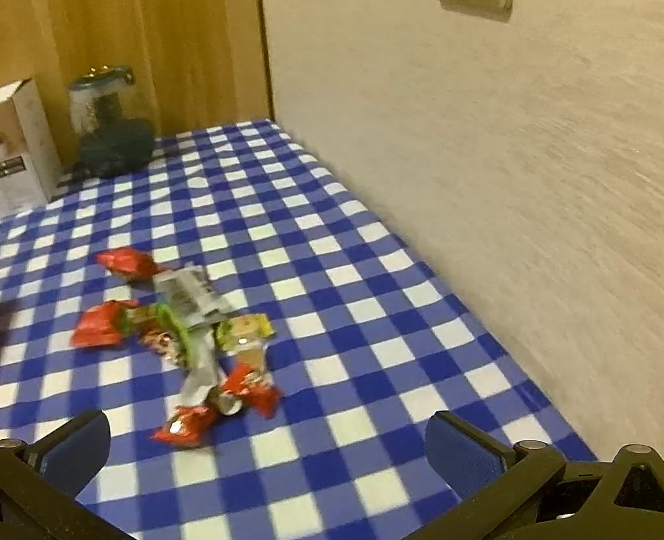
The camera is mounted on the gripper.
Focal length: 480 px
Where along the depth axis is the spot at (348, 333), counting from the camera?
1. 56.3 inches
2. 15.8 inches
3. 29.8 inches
2
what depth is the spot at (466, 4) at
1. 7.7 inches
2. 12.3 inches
2
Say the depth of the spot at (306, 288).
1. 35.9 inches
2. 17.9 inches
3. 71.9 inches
2
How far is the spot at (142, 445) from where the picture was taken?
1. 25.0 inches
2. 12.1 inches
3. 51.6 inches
2
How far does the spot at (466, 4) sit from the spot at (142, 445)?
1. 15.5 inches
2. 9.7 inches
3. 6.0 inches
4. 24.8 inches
1
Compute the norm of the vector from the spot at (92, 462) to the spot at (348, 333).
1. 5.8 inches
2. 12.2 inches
2
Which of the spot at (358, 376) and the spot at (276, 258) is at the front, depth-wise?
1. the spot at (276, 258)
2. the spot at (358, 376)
2
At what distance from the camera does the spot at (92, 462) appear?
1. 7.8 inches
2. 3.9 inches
2
